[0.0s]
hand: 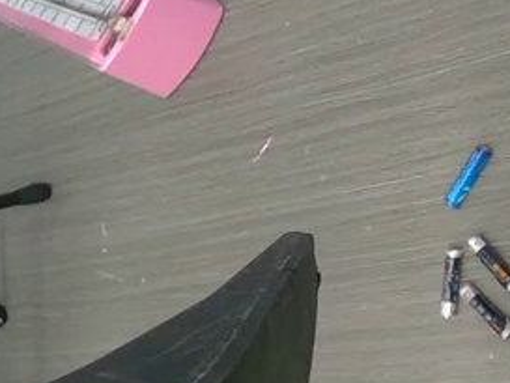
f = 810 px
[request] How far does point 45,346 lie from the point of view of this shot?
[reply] 77.7 centimetres
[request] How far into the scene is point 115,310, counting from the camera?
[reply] 71.8 centimetres
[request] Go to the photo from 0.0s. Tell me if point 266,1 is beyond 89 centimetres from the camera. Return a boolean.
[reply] False
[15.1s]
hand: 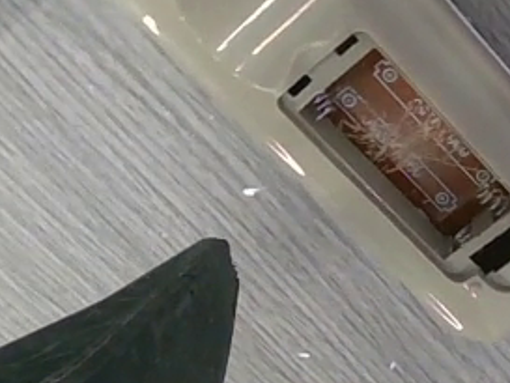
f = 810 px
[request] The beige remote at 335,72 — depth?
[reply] 15.7 centimetres
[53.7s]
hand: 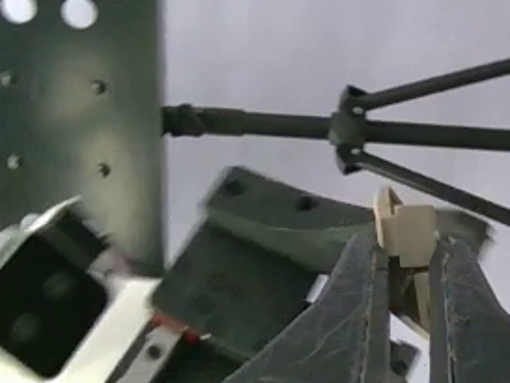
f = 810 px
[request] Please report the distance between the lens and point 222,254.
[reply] 29.6 centimetres
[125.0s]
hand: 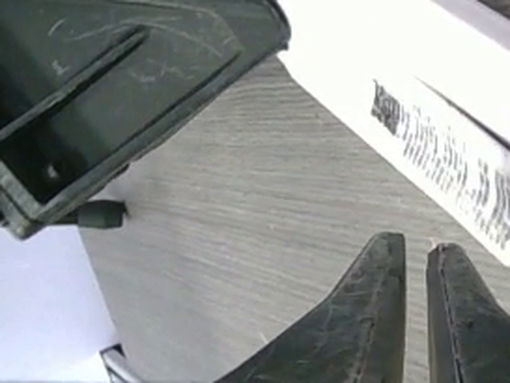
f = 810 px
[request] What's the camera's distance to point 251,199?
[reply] 33.7 centimetres
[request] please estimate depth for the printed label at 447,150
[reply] 17.0 centimetres
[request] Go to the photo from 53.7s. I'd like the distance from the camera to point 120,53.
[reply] 59.8 centimetres
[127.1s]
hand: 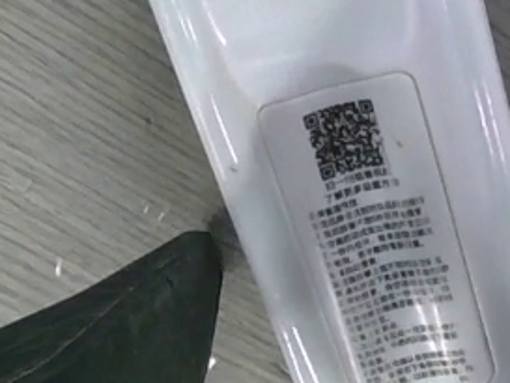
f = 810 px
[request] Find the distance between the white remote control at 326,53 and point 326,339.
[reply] 4.9 centimetres
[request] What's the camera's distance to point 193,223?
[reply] 15.7 centimetres
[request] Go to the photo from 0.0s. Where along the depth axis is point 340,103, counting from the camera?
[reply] 57.7 centimetres
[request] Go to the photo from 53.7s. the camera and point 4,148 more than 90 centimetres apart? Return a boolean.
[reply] False
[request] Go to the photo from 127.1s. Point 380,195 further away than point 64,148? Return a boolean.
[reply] False
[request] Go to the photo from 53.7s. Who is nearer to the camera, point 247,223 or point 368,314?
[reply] Point 368,314
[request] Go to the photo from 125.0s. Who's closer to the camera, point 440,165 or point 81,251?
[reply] Point 440,165
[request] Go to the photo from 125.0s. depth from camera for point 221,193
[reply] 36.5 centimetres
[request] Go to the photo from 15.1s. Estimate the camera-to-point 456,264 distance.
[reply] 17.2 centimetres
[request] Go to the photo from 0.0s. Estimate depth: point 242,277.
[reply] 12.3 centimetres
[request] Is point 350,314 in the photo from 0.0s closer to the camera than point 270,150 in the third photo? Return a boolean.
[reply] True
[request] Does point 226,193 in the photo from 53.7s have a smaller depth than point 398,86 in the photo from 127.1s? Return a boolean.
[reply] False
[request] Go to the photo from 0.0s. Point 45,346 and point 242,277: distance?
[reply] 68.9 centimetres
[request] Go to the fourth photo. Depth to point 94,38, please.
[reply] 22.1 centimetres
